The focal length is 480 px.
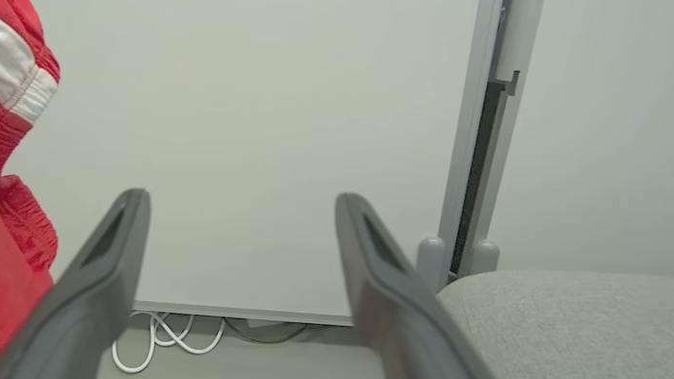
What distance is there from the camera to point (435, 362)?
70mm

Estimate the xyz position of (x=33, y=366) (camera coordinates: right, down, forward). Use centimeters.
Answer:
(-4.2, 2.5, 5.9)

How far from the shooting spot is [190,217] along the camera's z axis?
73.2 cm

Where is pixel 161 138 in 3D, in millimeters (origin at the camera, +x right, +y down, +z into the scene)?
(-265, -76, 678)

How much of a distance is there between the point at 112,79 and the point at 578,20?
629 mm

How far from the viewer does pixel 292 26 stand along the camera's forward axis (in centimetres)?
63.3

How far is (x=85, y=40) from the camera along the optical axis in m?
0.614

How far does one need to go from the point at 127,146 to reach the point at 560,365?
0.599 metres

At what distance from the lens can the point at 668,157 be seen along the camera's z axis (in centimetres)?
73.7

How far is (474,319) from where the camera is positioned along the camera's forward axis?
43.9 cm

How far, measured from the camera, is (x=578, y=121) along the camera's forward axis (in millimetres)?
709

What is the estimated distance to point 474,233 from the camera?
0.776 m

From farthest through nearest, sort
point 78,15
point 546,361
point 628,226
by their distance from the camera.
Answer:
point 628,226, point 78,15, point 546,361

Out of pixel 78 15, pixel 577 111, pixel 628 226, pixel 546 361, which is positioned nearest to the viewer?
pixel 546 361

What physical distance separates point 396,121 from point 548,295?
324 millimetres

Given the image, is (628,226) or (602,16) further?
(628,226)

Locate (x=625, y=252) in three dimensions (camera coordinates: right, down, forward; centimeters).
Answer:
(42.9, 9.5, 79.8)

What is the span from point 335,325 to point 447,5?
0.589 meters

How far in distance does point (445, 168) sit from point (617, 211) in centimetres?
26.0

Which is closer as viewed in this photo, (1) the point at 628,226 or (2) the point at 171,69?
(2) the point at 171,69

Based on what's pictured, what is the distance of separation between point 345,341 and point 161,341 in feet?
1.095

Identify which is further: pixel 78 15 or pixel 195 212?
pixel 195 212

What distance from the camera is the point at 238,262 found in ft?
2.525
